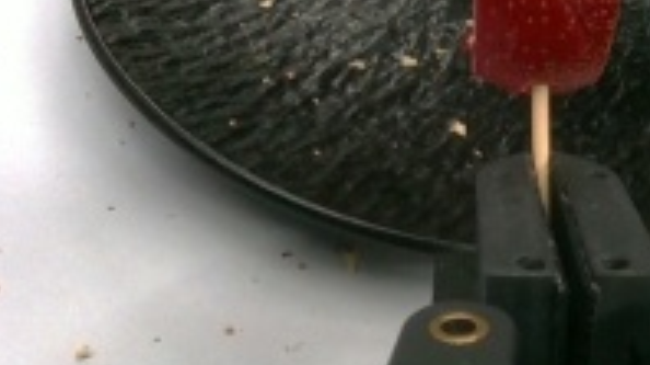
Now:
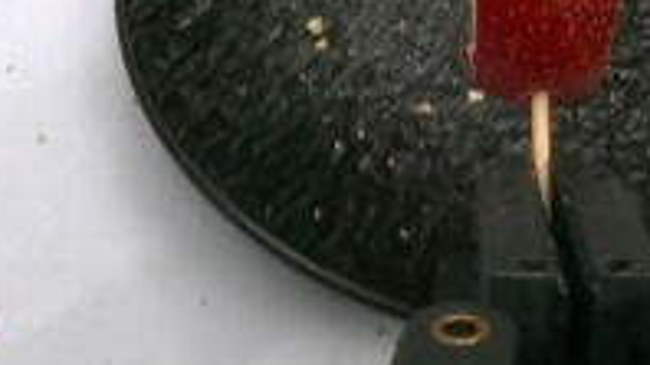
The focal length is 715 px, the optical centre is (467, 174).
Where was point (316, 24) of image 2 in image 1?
out of view
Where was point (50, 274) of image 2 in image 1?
out of view
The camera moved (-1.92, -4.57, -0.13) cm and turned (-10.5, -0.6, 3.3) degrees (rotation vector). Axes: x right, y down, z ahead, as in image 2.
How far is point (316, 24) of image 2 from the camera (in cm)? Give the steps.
Match in image 1: out of view, so can't triangulate
Estimated depth ≈ 19.1 cm
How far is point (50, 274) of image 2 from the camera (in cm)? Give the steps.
Match in image 1: out of view, so can't triangulate
Estimated depth ≈ 15.6 cm
